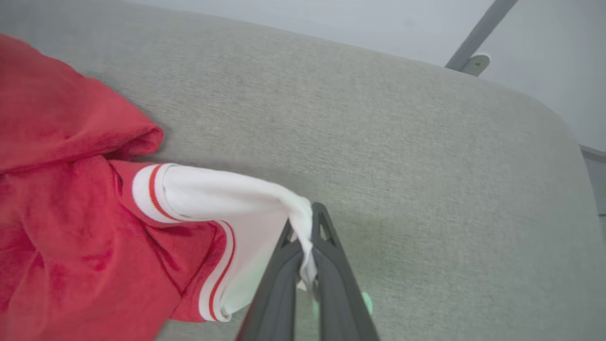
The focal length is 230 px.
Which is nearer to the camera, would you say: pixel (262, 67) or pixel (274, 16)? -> pixel (262, 67)
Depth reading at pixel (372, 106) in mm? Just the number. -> 248
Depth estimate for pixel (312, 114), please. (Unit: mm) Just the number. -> 232
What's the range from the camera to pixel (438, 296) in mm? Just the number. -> 179
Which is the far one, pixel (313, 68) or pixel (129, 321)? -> pixel (313, 68)
